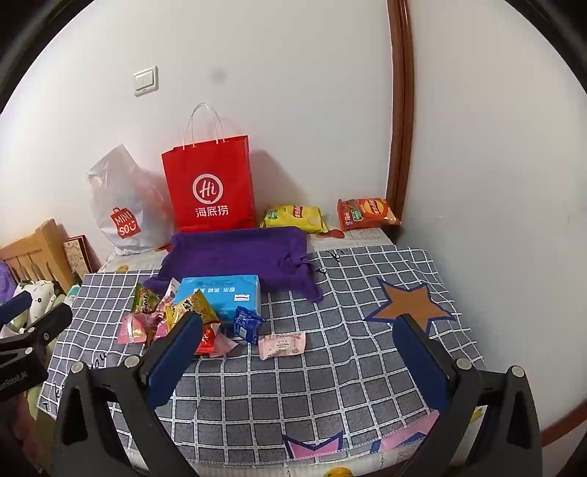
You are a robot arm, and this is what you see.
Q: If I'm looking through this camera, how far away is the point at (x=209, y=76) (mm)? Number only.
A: 471
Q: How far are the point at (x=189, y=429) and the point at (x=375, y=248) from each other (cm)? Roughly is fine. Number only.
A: 57
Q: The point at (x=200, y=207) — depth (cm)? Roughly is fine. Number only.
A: 57
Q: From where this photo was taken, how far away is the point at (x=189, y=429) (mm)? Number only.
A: 213
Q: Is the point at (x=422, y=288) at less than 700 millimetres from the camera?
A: Yes.
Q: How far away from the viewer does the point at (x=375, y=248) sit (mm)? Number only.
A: 570
